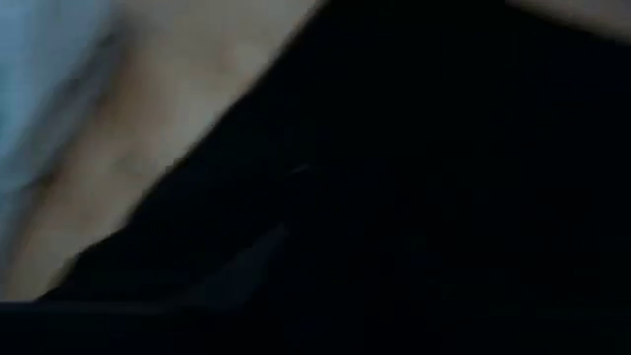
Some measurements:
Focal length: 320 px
What's the approach distance from the fingertips to the black garment located at <388, 216>?

Roughly 1.9 in.

What's the sideways correction so the jaws line up with the black garment located at <388, 216>?

That's 1.0 in right.

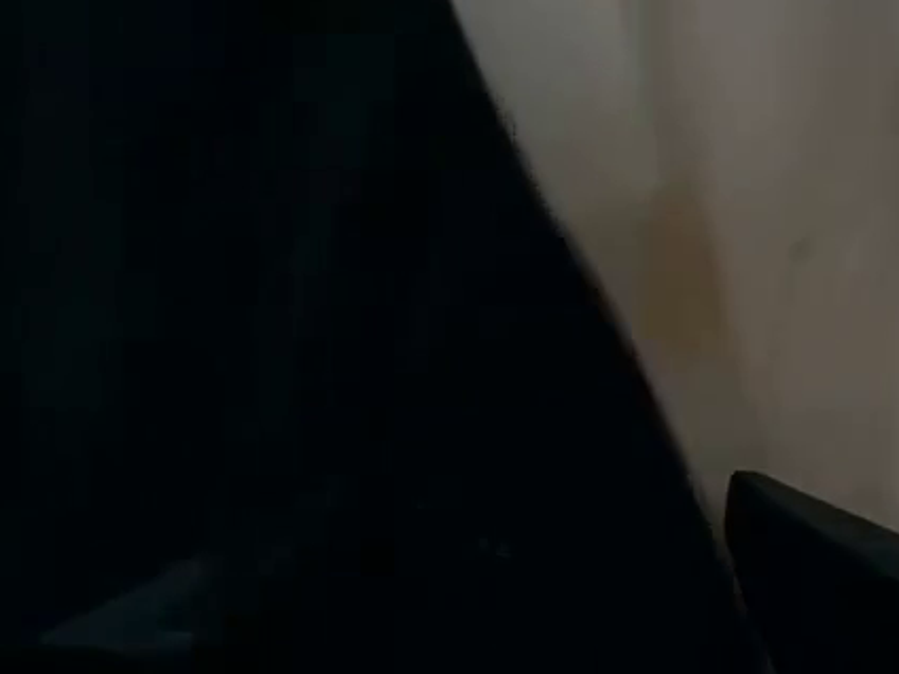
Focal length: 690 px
What's the approach distance from the fingertips to the black garment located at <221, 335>?

Roughly 1.8 in.

What's the sideways correction so the jaws line up with the black garment?

That's 2.8 in left.

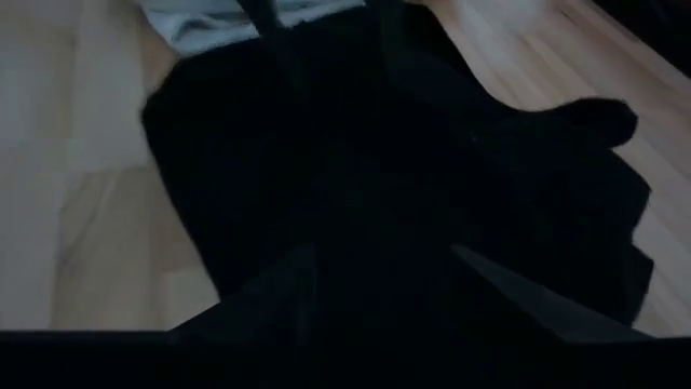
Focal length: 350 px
What's the approach distance from the fingertips to the white cloth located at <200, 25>?

Roughly 8.6 in.

What's the sideways correction so the jaws line up with the black garment located at <332, 182>?

That's 0.8 in left.

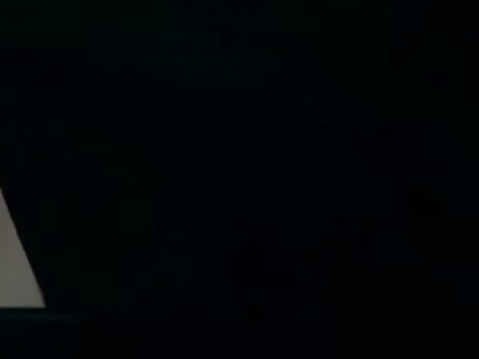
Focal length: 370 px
What's the sideways correction so the jaws line up with the black garment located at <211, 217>?

That's 1.0 in left.

